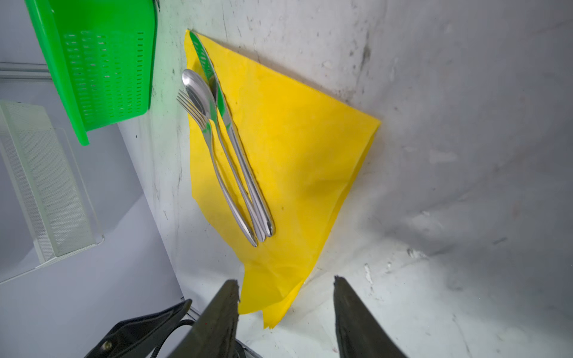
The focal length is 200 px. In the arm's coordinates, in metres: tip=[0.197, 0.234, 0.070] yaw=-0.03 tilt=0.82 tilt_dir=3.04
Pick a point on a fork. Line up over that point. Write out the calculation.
Fork: pixel (201, 121)
Where the gripper would land: (341, 233)
Error right in the image ~ -0.166 m
Error up in the image ~ 0.046 m
Image right, in the arm's axes = (cos(yaw), sin(yaw)) = (cos(-0.03), sin(-0.03)) = (1.000, -0.030)
Image up, in the arm's axes = (-sin(yaw), cos(yaw)) = (0.030, 1.000)
Move = error right * image right + error up * image up = -0.166 * (1.000, -0.030) + 0.046 * (0.030, 1.000) = (-0.165, 0.051) m
Goal = tip + move = (0.197, 0.234) + (-0.165, 0.051) = (0.032, 0.285) m
Length of the move = sqrt((-0.165)**2 + 0.051**2) = 0.173 m
Lined up before moving (within 0.02 m)? 0.173 >= 0.02, so no
